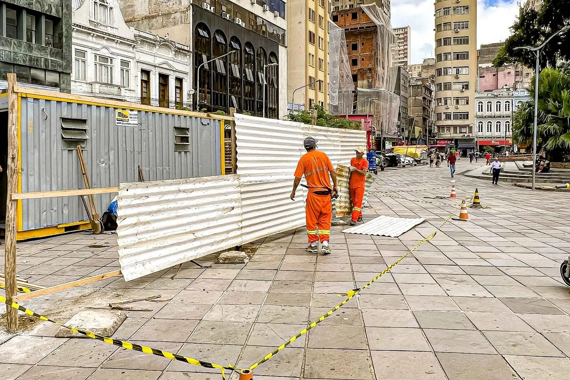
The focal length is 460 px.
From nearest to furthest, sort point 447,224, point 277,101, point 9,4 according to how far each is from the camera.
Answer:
point 447,224
point 9,4
point 277,101

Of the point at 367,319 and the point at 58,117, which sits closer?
the point at 367,319

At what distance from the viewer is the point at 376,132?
65386 millimetres

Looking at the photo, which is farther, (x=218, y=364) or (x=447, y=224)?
(x=447, y=224)

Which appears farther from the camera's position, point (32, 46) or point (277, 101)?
point (277, 101)

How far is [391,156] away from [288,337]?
42.3 meters

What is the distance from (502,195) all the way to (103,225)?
1647 centimetres

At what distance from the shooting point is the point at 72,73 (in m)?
26.9

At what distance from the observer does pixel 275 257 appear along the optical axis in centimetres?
773

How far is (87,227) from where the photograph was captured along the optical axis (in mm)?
10031

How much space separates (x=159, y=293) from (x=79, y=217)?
16.3ft

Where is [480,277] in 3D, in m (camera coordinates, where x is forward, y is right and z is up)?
(6.50, 2.66, -1.14)

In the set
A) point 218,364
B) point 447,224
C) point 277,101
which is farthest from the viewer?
point 277,101

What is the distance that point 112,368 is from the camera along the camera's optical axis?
3.84m

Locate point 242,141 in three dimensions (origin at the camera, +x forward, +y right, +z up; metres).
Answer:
(8.28, -0.78, 0.93)

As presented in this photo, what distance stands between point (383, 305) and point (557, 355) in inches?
68.5

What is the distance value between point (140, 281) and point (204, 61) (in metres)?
31.7

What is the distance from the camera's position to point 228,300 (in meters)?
5.53

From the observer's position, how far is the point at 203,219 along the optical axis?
7190 mm

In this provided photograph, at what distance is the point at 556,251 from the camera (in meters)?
8.13

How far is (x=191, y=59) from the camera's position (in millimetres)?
33699

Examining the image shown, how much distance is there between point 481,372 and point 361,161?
7590 mm

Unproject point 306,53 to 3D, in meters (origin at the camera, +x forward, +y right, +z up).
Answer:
(52.37, 2.46, 16.25)
